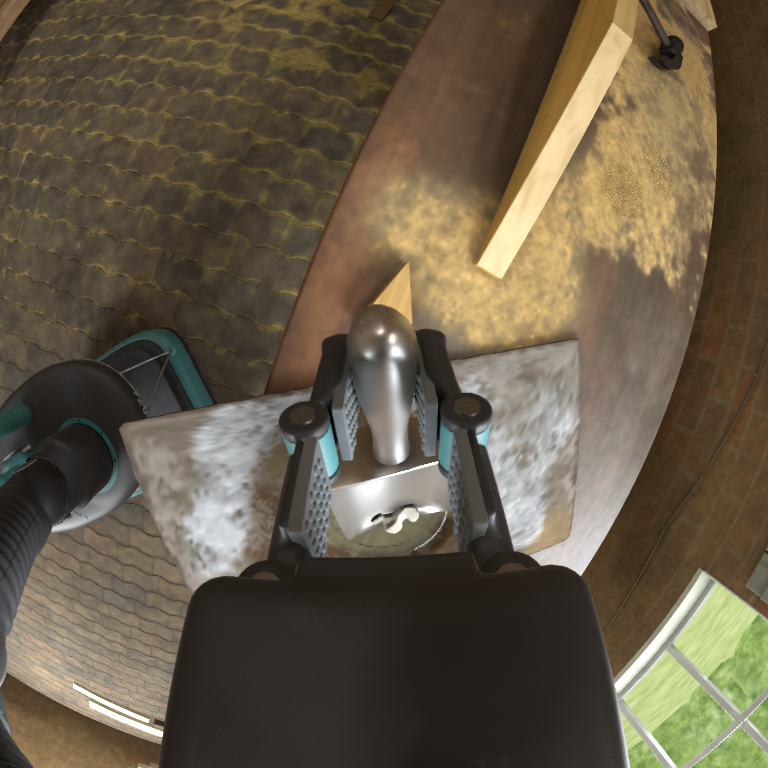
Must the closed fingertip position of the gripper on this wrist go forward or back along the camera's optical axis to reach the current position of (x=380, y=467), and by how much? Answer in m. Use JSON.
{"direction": "forward", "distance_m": 0.033}

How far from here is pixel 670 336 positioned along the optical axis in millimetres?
352

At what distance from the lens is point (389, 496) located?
0.843 ft

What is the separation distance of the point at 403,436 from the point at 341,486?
0.039 meters

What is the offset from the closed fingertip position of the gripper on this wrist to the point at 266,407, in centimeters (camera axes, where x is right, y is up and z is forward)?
(-9.3, -2.0, 14.3)

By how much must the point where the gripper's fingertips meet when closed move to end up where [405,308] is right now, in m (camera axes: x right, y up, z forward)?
(0.016, 0.055, 0.136)

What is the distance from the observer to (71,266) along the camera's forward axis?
0.851 metres

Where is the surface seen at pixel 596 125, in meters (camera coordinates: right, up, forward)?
(0.229, 0.279, 0.280)

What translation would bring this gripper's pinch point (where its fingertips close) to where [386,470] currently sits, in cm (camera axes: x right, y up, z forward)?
(0.1, -4.2, 3.1)

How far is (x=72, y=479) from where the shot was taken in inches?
19.29

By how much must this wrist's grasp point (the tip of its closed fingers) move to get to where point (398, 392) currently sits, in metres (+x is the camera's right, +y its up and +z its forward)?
(0.004, -0.004, -0.019)

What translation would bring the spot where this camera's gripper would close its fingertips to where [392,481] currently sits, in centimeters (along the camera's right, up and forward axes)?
(0.5, -6.7, 10.5)

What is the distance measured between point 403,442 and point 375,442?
1.2 centimetres

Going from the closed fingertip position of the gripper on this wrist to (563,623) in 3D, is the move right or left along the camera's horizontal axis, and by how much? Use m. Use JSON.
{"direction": "right", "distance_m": 0.026}

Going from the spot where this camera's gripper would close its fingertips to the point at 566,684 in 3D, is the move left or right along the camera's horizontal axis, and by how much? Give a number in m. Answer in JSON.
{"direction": "right", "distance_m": 0.025}

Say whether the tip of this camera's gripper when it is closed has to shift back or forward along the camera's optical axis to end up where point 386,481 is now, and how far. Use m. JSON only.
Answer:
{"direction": "forward", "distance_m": 0.100}

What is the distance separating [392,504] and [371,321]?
7.92 inches

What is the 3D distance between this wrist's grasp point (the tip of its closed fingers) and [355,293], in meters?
0.159

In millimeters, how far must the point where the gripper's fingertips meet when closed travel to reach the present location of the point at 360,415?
154

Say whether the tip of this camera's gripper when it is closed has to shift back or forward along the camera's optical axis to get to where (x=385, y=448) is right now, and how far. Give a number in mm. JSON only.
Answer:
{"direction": "forward", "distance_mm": 21}
